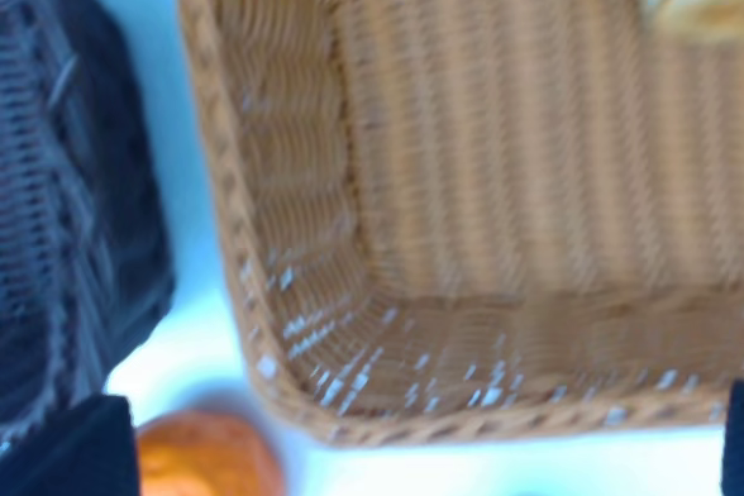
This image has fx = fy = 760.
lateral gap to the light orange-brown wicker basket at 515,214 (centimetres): 4 to the right
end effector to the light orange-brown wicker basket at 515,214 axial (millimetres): 181
